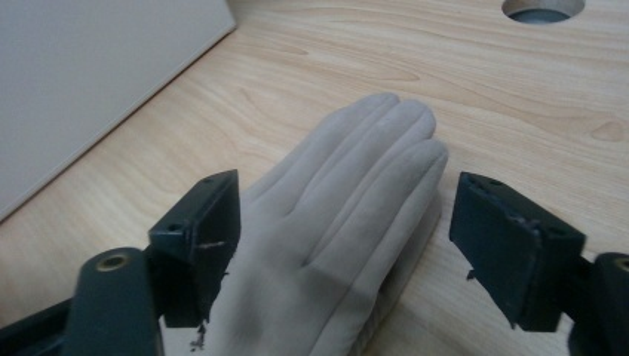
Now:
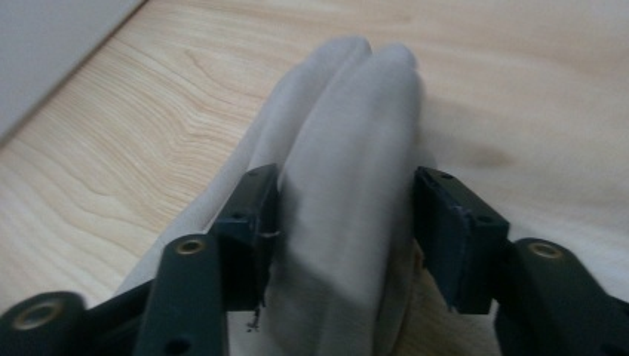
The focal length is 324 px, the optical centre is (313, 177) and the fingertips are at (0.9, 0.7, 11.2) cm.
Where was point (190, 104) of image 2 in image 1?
[242, 129]
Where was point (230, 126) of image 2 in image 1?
[273, 148]
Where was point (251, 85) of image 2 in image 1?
[291, 118]
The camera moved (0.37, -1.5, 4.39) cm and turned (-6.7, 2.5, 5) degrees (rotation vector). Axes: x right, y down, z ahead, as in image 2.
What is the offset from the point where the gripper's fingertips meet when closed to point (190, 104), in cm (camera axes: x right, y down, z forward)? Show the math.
Match in image 1: (242, 129)
Lens distortion: small
With the camera's turn undone = (242, 129) rotated by (6.7, -2.5, -5) degrees = (219, 96)
Shift in x = 219 - 190 = 29 px
Pixels from centre = 219 - 313 = -94 px
Depth = (focal length * move right - pixels from centre * move ahead) / shift = (324 * 0.37 - (-94) * 4.39) / 29 = (119.88 - (-412.66)) / 29 = 532.54 / 29 = 18.4 cm
Right of the camera = (x - centre x) * depth / focal length = (190 - 313) * 18.4 / 324 = -7.0 cm
Down from the camera = (y - centre y) * depth / focal length = (104 - 177) * 18.4 / 324 = -4.1 cm
Offset = (right, down, depth) - fingertips = (-7.0, -4.1, 18.4) - (0.9, 0.7, 11.2) = (-7.9, -4.8, 7.2) cm
Between the fingers? no
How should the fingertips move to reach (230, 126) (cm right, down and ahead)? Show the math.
Match in image 1: (273, 148)
Lens distortion: small
With the camera's turn undone = (273, 148) rotated by (6.7, -2.5, -5) degrees = (254, 113)
Shift in x = 254 - 230 = 24 px
Pixels from centre = 254 - 313 = -59 px
Depth = (focal length * move right - pixels from centre * move ahead) / shift = (324 * 0.37 - (-59) * 4.39) / 24 = (119.88 - (-259.01)) / 24 = 378.89 / 24 = 15.8 cm
Right of the camera = (x - centre x) * depth / focal length = (230 - 313) * 15.8 / 324 = -4.0 cm
Down from the camera = (y - centre y) * depth / focal length = (126 - 177) * 15.8 / 324 = -2.5 cm
Offset = (right, down, depth) - fingertips = (-4.0, -2.5, 15.8) - (0.9, 0.7, 11.2) = (-4.9, -3.2, 4.6) cm
Between the fingers? no
